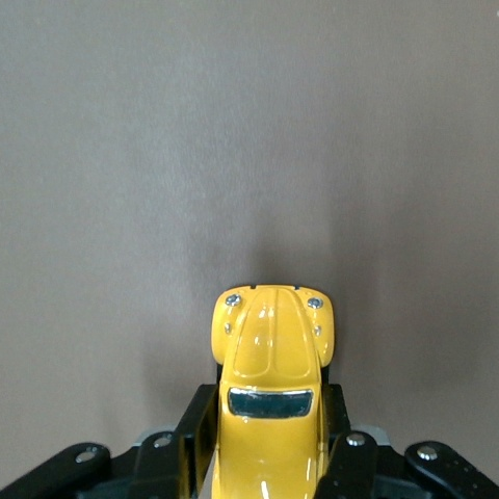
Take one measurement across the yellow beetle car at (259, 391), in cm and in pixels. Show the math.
Real span ≈ 3.5 cm
Edge pixels: (219, 391), (320, 391)
Apparent span = 320 - 219 = 101 px
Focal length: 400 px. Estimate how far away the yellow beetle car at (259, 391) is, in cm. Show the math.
Distance = focal length × real span / apparent span = 400 × 3.5 / 101 = 13.9 cm
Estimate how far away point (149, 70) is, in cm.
15.7
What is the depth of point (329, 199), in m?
0.164
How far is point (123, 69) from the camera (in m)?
0.156
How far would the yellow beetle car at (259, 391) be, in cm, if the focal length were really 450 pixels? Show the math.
Distance = focal length × real span / apparent span = 450 × 3.5 / 101 = 15.6 cm
